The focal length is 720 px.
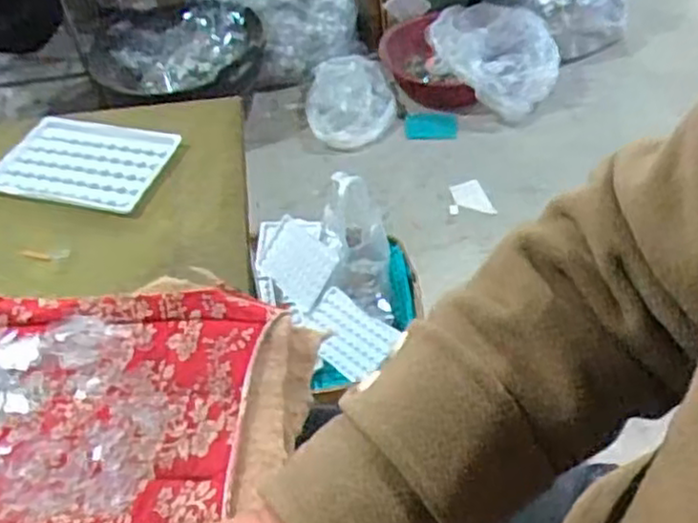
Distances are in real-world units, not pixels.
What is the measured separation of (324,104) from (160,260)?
1.330m

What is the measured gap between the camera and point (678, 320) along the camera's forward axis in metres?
0.290

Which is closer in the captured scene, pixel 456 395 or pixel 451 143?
pixel 456 395

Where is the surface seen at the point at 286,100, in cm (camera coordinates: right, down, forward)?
(-16.0, -41.7, 188.4)

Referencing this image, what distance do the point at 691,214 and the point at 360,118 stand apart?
4.959 ft

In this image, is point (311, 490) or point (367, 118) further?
point (367, 118)

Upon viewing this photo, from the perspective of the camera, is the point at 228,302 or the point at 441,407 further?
the point at 228,302

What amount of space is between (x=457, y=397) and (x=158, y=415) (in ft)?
0.637

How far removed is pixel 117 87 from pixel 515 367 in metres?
1.529

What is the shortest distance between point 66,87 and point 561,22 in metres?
1.258

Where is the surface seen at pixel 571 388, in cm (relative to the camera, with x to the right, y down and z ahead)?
(9.2, 5.3, 29.4)

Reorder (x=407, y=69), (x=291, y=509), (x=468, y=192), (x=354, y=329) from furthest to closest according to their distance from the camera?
(x=407, y=69), (x=468, y=192), (x=354, y=329), (x=291, y=509)

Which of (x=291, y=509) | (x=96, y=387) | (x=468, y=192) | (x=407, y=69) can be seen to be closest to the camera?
(x=291, y=509)

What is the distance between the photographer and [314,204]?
1689mm

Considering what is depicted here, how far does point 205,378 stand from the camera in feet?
1.368

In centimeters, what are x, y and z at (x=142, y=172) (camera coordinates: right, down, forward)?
(-15.9, -6.9, 56.7)

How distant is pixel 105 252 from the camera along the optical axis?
20.18 inches

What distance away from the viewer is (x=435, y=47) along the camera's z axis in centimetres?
177.0

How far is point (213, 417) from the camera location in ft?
1.309

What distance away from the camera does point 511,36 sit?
177.9 centimetres

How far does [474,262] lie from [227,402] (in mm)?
1089

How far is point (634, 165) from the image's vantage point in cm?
31.2

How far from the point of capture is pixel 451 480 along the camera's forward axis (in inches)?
10.93
